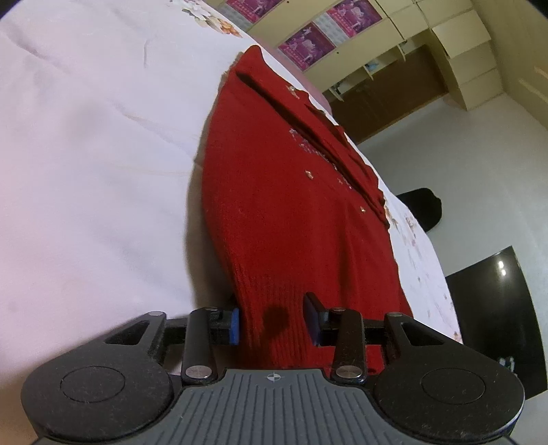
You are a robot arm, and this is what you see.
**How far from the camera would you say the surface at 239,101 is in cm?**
23 centimetres.

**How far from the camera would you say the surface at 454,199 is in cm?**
223 centimetres.

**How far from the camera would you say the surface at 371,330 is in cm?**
9 centimetres.

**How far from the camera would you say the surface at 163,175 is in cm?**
12 centimetres.

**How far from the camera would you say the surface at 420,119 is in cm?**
294 centimetres.

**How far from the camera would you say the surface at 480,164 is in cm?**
208 centimetres.

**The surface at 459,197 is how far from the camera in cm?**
219 centimetres.

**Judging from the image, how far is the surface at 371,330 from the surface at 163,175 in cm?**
12 centimetres.

